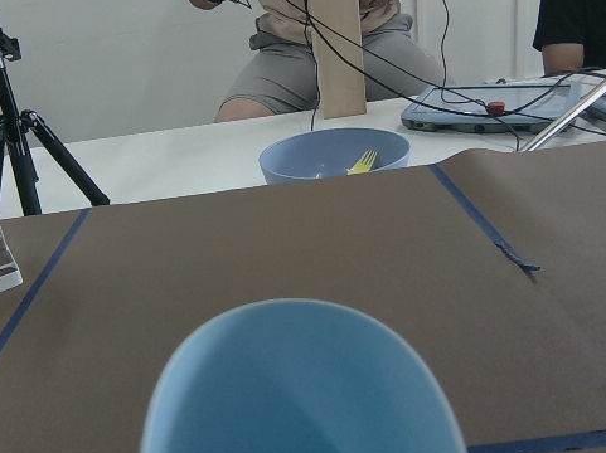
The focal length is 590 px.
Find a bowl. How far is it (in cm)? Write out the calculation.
Position in the image: (319, 154)
Endpoints: (259, 162), (408, 143)
Span in pixels = sqrt((408 - 259)^2 + (162 - 143)^2) = 150 px
Physical span ≈ 19.7 cm
Depth = focal length * physical span / span in pixels = 590 * 19.7 / 150 = 77.5 cm
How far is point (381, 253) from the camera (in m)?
0.494
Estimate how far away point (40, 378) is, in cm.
40.2
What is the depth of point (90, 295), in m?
0.496
